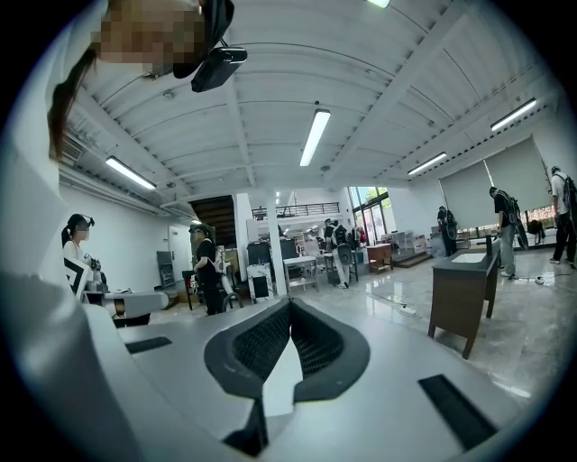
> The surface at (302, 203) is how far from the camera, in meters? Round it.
Roughly 5.55 m.
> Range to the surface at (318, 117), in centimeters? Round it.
Roughly 136 cm.
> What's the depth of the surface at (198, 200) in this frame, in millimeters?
Roughly 3590 mm.
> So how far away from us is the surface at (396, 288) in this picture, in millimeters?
Roughly 2195 mm.
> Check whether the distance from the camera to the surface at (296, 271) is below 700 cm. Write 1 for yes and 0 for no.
1
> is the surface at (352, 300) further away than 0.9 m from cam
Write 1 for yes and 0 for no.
1
